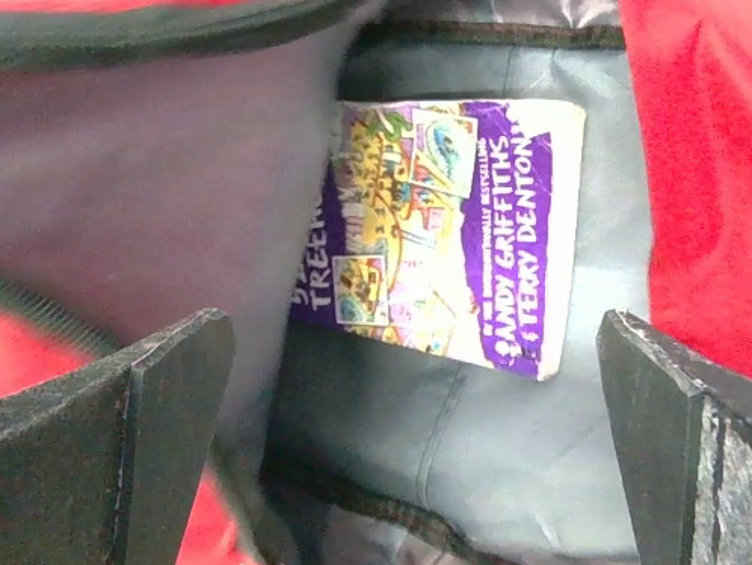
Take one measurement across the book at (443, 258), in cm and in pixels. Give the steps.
Actual span ≈ 13.1 cm
Edge pixels: (421, 350), (482, 100)
Span in pixels = √((482 − 421)² + (350 − 100)²) = 257 px
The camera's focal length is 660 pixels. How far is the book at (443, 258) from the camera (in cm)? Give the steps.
Distance from the camera = focal length × actual span ÷ span in pixels = 660 × 13.1 ÷ 257 = 33.6 cm
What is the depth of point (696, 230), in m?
0.27
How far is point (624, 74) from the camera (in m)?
0.30
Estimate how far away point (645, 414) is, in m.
0.12
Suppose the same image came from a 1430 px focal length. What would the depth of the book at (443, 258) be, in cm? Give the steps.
Distance from the camera = focal length × actual span ÷ span in pixels = 1430 × 13.1 ÷ 257 = 72.9 cm
